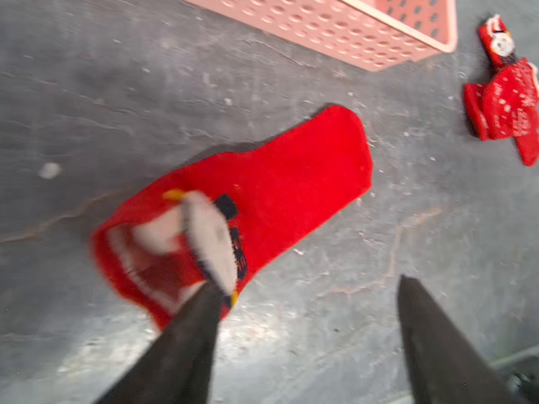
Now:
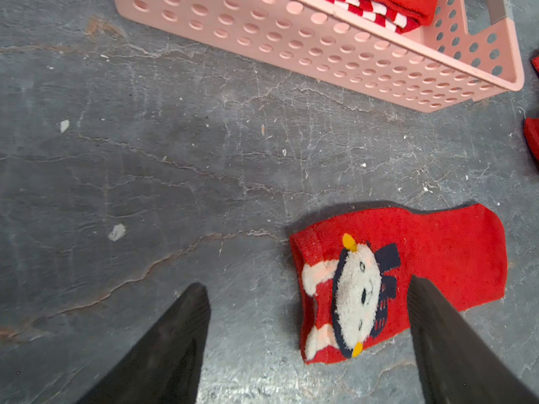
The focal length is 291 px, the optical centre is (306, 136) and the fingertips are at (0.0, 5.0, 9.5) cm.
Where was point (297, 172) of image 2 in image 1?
[241, 121]
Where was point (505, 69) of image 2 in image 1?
[441, 31]
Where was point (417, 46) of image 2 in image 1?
[355, 2]
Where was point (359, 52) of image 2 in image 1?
[300, 4]
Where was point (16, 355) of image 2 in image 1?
out of view
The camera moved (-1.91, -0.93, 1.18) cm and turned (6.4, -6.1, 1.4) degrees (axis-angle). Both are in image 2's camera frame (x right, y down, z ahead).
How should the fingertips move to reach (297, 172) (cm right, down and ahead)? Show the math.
In image 1: (241, 121)
Lens distortion: small
Without the rotation = (241, 121) rotated by (-6.4, 6.1, -1.4) degrees = (273, 155)
Shift in x = 273 - 297 = -24 px
Pixels from centre = 273 - 306 = -33 px
Depth = (focal length * move right - pixels from centre * move ahead) / shift = (291 * (-1.91) - (-33) * 1.18) / (-24) = (-555.81 - (-38.94)) / (-24) = -516.87 / (-24) = 21.5 cm
Right of the camera: about -0.6 cm
Down from the camera: about 2.5 cm
Offset = (right, down, depth) - fingertips = (-0.6, 2.5, 21.5) - (0.0, 5.0, 9.5) = (-0.6, -2.5, 12.0) cm
Is that point where the fingertips would close? no
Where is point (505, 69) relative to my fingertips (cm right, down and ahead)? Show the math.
In image 1: (441, 31)
Lens distortion: small
Without the rotation = (441, 31) rotated by (-6.4, 6.1, -1.4) degrees = (473, 58)
Shift in x = 473 - 505 = -32 px
Pixels from centre = 473 - 306 = 167 px
Depth = (focal length * move right - pixels from centre * move ahead) / shift = (291 * (-1.91) - 167 * 1.18) / (-32) = (-555.81 - 197.06) / (-32) = -752.87 / (-32) = 23.5 cm
Right of the camera: about 16.1 cm
Down from the camera: about -5.1 cm
Offset = (right, down, depth) - fingertips = (16.1, -5.1, 23.5) - (0.0, 5.0, 9.5) = (16.1, -10.1, 14.0) cm
Is that point where the fingertips would close? no
